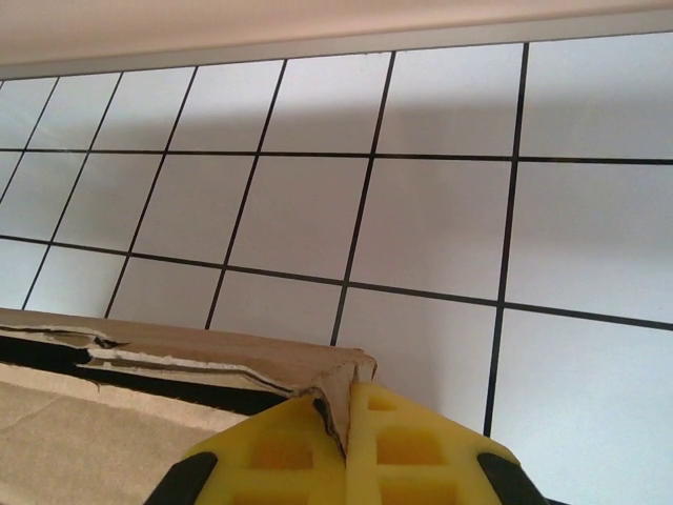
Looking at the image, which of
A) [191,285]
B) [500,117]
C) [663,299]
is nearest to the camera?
[663,299]

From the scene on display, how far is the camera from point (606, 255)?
0.789 feet

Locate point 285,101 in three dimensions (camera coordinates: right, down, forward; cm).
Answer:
(-4.4, -13.4, 35.7)

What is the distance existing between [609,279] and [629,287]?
0.035 feet

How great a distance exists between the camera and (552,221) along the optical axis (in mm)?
256

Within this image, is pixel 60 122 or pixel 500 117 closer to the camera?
pixel 500 117

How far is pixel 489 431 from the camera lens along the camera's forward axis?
0.230m

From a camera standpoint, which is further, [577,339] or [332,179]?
[332,179]

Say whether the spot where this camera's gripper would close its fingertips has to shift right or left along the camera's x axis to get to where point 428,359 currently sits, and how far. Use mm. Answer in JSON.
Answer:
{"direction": "right", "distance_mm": 54}

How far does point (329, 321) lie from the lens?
0.280 meters

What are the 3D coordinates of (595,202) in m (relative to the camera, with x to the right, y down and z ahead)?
(0.159, -0.033, 0.252)

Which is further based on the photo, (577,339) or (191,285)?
(191,285)

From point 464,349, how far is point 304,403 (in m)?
0.187

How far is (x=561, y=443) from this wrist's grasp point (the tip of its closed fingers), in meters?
0.182

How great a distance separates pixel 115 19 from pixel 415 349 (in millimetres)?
446

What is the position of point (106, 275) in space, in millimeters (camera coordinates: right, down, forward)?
(-198, 16, 356)

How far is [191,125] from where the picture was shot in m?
0.383

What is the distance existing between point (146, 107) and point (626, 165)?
411mm

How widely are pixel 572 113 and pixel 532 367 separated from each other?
0.170 meters

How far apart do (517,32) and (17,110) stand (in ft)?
1.775

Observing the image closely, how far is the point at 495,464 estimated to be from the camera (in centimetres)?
5.9

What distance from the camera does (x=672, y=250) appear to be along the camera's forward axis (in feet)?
0.757

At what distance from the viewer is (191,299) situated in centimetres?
32.0

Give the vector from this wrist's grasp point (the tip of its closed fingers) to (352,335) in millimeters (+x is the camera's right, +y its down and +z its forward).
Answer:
(9, 17, 179)

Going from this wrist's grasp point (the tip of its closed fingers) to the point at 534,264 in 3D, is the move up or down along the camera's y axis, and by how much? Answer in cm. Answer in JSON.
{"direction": "up", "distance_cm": 3.0}

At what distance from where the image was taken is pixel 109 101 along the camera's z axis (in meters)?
0.435

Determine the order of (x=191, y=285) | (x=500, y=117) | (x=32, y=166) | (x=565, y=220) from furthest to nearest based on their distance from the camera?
(x=32, y=166) > (x=191, y=285) > (x=500, y=117) > (x=565, y=220)
